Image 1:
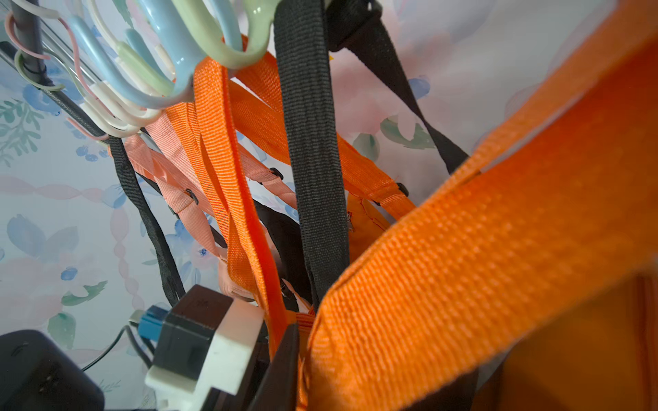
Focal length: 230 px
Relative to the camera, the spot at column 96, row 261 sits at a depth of 24 inches.
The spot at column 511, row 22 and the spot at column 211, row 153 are 11 inches apart.
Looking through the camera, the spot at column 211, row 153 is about 5 inches away.
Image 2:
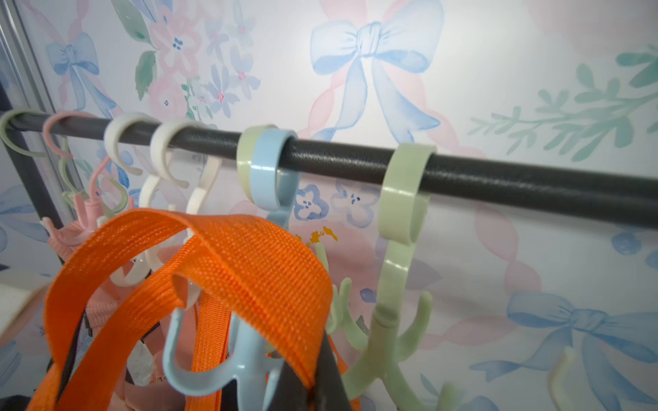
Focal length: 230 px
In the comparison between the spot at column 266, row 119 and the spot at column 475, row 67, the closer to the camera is the spot at column 475, row 67.
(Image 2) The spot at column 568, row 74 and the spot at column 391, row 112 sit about 6 inches from each other.
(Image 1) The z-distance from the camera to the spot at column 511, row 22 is 8 inches.
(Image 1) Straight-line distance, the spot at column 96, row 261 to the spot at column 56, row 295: 4 inches.
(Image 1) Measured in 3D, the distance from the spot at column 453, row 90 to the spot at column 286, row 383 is 12 inches.
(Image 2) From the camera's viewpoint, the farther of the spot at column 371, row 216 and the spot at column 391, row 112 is the spot at column 371, row 216.
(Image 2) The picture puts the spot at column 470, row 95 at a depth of 10 inches.
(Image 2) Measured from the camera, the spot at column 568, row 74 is 8 inches away.
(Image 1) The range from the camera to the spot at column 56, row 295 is 22 inches.
